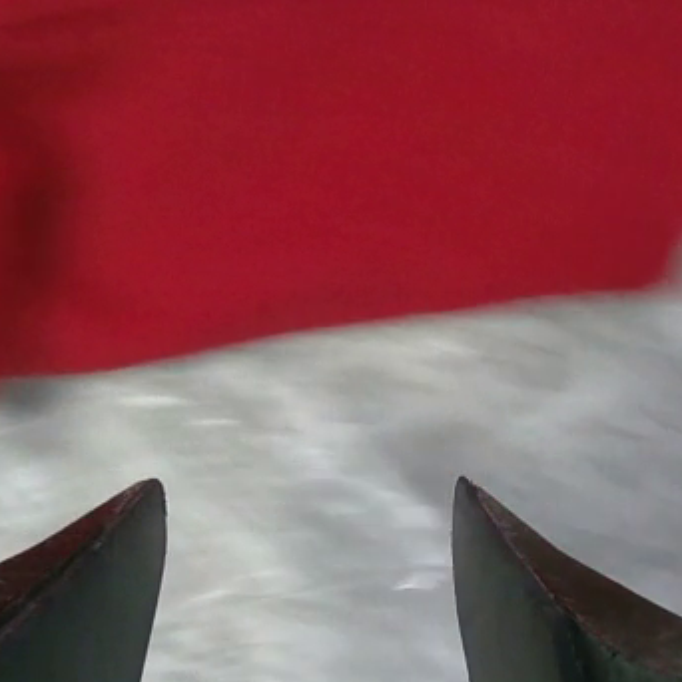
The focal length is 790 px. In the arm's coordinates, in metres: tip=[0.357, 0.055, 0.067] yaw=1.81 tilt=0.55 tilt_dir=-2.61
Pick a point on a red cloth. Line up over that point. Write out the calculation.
Red cloth: at (190, 138)
Going straight down, the gripper lands at: (353, 400)
Error right in the image ≈ -0.037 m
Error up in the image ≈ 0.064 m
Image right, in the arm's axes = (cos(yaw), sin(yaw)) = (cos(1.81), sin(1.81)) = (-0.237, 0.972)
Image up, in the arm's axes = (-sin(yaw), cos(yaw)) = (-0.972, -0.237)
Move = error right × image right + error up × image up = -0.037 × (-0.237, 0.972) + 0.064 × (-0.972, -0.237) = (-0.053, -0.051) m
New position = tip + move = (0.357, 0.055) + (-0.053, -0.051) = (0.304, 0.004) m
Length of the move = √((-0.053)² + (-0.051)²) = 0.074 m
Already lined up (within 0.02 m)? 0.074 ≥ 0.02, so no
